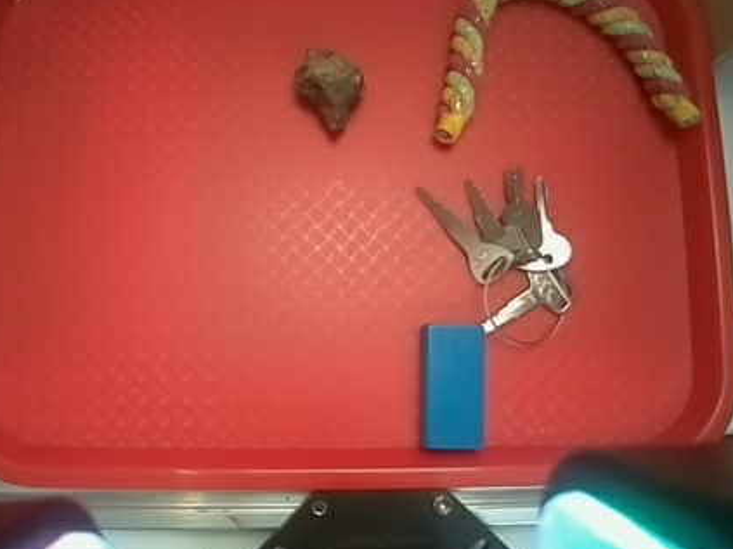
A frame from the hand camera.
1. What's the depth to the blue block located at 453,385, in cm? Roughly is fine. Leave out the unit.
28
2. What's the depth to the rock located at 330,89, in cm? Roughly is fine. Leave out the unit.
28
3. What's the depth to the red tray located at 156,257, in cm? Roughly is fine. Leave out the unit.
30
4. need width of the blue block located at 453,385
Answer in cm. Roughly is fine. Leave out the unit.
3
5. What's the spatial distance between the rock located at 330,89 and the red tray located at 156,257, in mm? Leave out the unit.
122
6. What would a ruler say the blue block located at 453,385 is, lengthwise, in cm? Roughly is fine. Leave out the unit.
6
